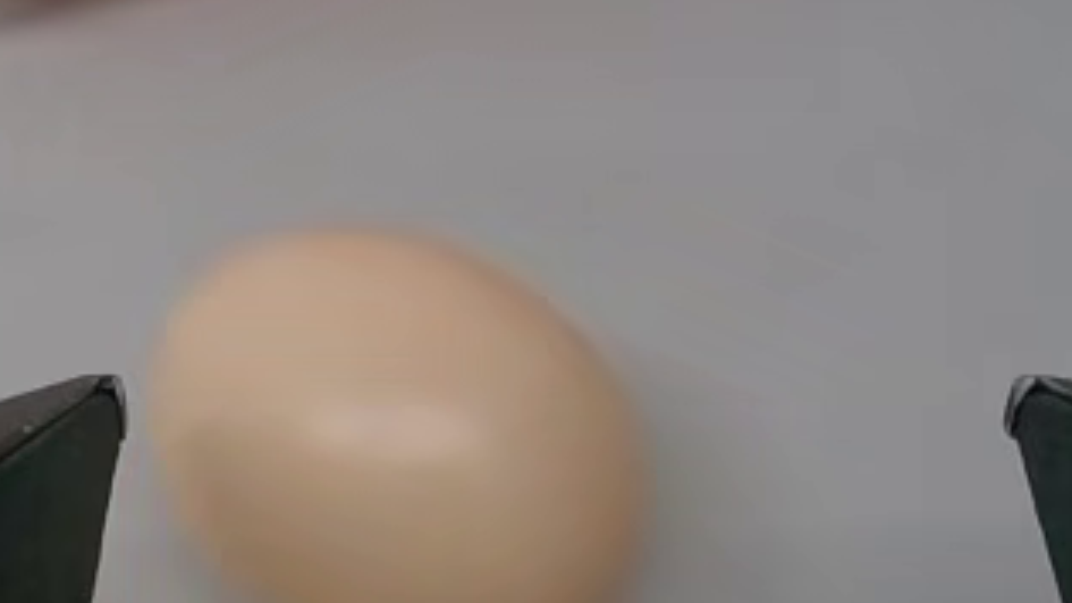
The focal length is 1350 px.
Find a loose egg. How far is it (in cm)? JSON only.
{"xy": [403, 447], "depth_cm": 11.7}
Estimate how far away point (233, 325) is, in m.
0.13
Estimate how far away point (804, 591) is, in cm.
13.4
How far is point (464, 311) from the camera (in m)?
0.12
